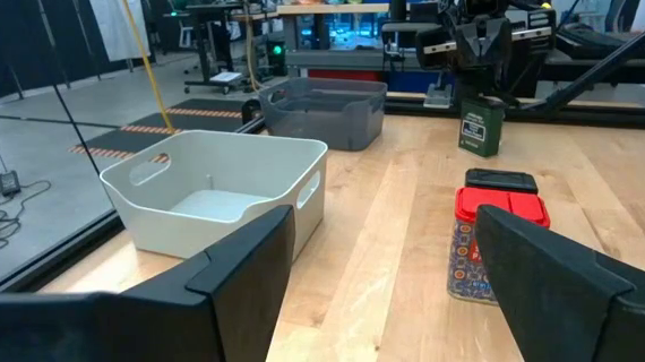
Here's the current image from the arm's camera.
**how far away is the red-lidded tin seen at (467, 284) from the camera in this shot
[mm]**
289 mm

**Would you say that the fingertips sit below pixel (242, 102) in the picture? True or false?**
true

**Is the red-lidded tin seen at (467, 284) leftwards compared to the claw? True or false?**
false

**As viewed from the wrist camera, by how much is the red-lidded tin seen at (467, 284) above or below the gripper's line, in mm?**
down by 134 mm

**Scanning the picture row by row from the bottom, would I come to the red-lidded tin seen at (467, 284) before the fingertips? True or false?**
true

